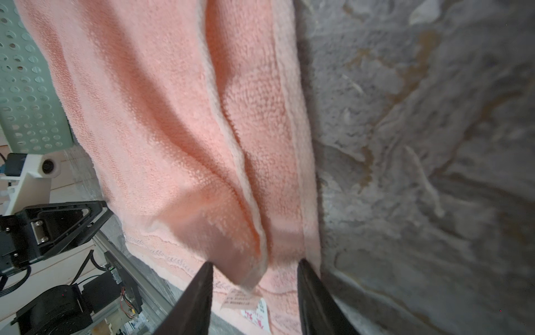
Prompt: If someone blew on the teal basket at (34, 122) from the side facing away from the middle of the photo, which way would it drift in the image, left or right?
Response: right

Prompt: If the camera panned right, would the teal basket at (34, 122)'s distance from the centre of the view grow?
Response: yes

